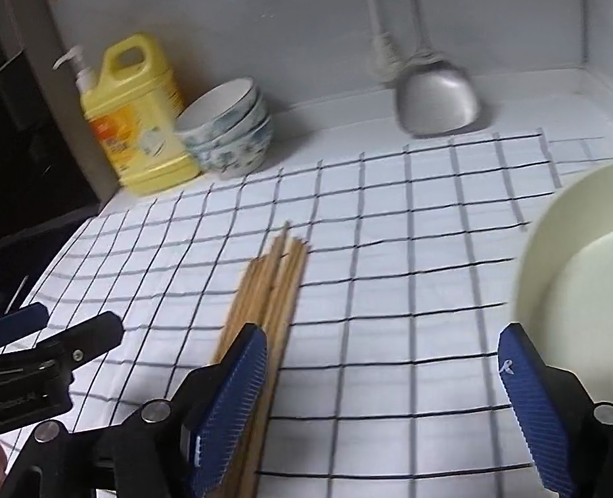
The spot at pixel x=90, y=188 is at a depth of 0.59m.
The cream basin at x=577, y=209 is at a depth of 0.21m.
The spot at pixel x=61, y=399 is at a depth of 0.13m.
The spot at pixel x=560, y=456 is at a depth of 0.06m.
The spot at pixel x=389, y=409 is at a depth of 0.23m.
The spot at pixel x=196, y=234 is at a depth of 0.44m.
